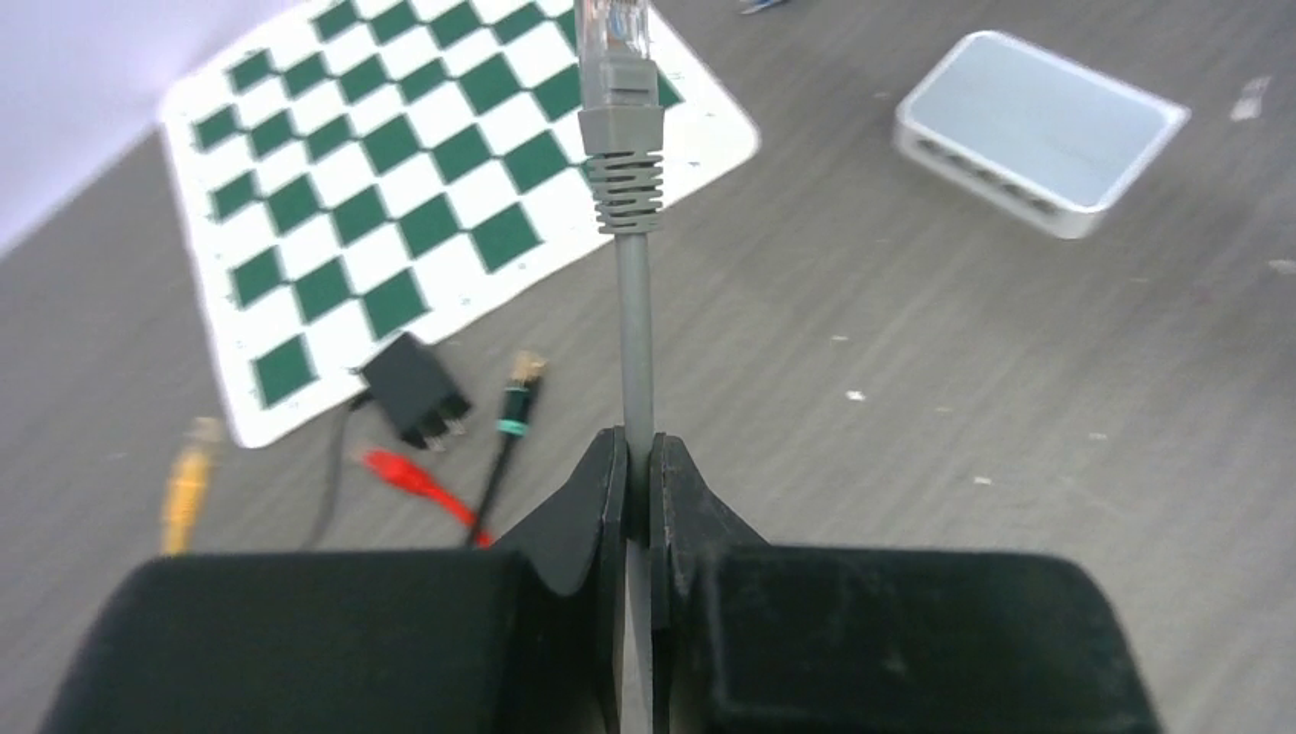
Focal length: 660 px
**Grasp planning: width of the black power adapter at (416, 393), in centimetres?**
The span of the black power adapter at (416, 393) from edge to edge is 3.6 centimetres.

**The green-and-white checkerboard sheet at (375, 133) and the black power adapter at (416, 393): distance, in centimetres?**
Going straight from the green-and-white checkerboard sheet at (375, 133) to the black power adapter at (416, 393) covers 20.8 centimetres.

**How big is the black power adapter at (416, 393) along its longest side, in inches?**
Lengthwise, the black power adapter at (416, 393) comes in at around 2.1 inches.

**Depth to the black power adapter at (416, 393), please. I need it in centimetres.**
In this image, the depth of the black power adapter at (416, 393) is roughly 32.3 centimetres.

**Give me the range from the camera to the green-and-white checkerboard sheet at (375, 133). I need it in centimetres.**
The distance between the lens and the green-and-white checkerboard sheet at (375, 133) is 43.1 centimetres.

